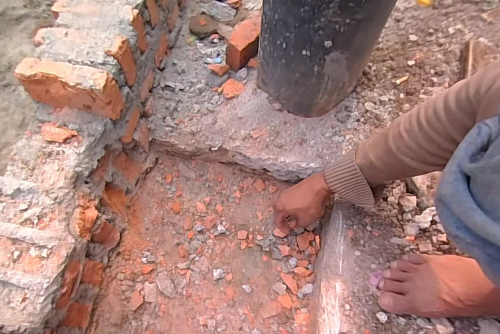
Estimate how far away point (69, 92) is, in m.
0.48
